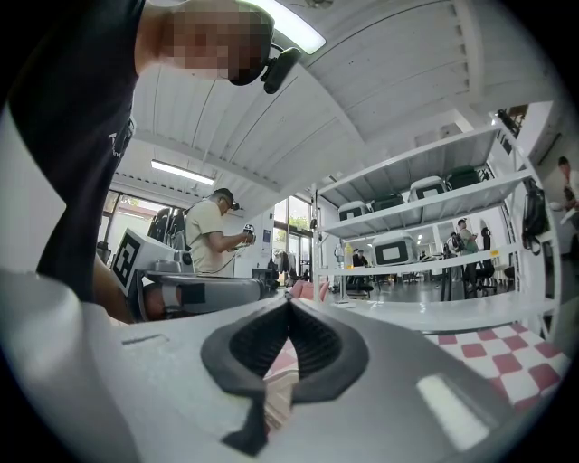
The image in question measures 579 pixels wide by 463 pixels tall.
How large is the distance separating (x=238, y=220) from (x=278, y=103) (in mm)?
3705

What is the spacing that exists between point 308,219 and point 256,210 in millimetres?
2834

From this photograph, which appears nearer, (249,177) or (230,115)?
(230,115)

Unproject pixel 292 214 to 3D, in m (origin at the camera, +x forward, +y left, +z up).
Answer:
(5.745, -0.092, 0.655)

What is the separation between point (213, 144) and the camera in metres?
2.001

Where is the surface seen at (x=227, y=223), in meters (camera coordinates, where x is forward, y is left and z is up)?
(4.208, 2.046, 0.208)

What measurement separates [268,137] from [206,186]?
2299 mm

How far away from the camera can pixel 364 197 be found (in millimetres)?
1607

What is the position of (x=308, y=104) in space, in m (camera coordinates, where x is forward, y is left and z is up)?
(1.426, -0.245, 1.671)

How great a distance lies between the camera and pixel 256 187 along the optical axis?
3.384 meters

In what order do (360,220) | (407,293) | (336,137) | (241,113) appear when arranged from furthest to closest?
(407,293)
(336,137)
(241,113)
(360,220)

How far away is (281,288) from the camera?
189.62 inches

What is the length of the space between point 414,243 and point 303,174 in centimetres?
236.8

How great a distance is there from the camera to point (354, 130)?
5.178ft

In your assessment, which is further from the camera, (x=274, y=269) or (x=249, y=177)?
(x=274, y=269)

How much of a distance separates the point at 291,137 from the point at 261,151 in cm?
61.9

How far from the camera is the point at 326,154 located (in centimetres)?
229.0

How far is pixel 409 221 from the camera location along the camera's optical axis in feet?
3.682

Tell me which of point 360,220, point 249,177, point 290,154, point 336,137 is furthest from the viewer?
point 249,177

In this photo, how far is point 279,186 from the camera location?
10.774 ft

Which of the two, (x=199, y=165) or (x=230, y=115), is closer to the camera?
(x=230, y=115)

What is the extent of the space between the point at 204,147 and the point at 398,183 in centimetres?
307.7

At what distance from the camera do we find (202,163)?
2169 mm
